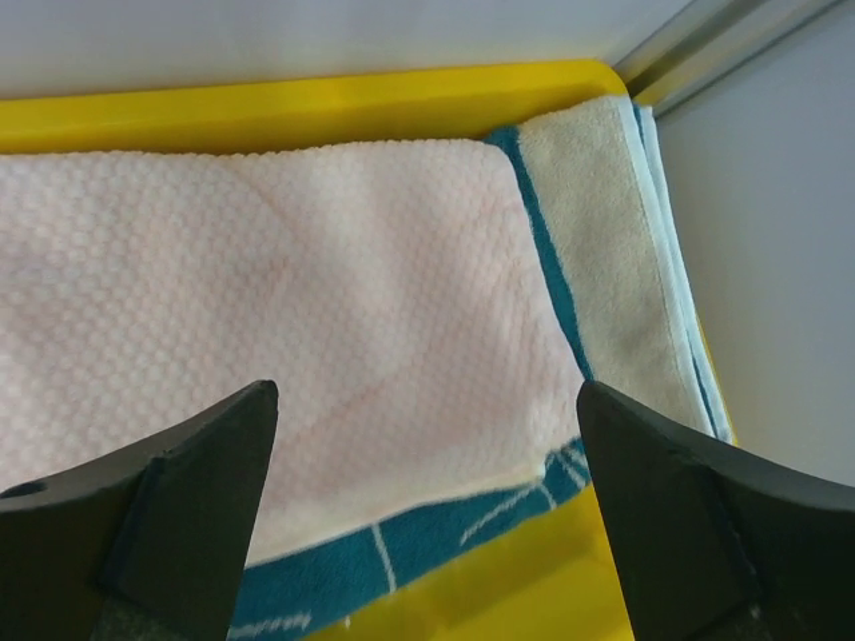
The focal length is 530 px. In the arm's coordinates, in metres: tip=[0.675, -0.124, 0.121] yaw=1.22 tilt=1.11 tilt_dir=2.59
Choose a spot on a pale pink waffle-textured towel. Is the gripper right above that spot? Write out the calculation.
Pale pink waffle-textured towel: pixel (366, 277)
Going straight down, the gripper lands at: (373, 405)
Gap right in the image ≈ -0.003 m
Gap up in the image ≈ 0.050 m
Image right, in the arm's axes = (cos(yaw), sin(yaw)) = (cos(1.22), sin(1.22)) = (0.344, 0.939)
Image up, in the arm's axes = (-sin(yaw), cos(yaw)) = (-0.939, 0.344)
Move = gap right * image right + gap up * image up = -0.003 * (0.344, 0.939) + 0.050 * (-0.939, 0.344) = (-0.048, 0.014) m
Target = tip + move = (0.675, -0.124) + (-0.048, 0.014) = (0.627, -0.110) m
Distance to move = sqrt((-0.048)^2 + 0.014^2) = 0.050 m
Lined up (within 0.02 m)? 0.050 >= 0.02, so no
